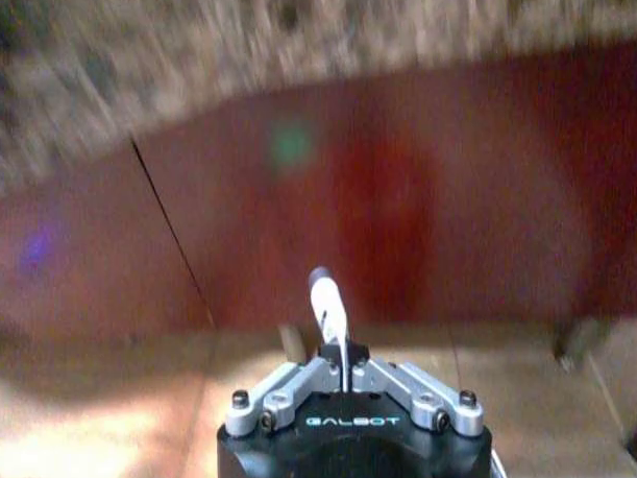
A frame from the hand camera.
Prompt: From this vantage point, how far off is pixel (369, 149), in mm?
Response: about 427 millimeters

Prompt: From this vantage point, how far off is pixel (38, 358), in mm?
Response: about 1005 millimeters

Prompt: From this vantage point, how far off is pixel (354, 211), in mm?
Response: about 483 millimeters

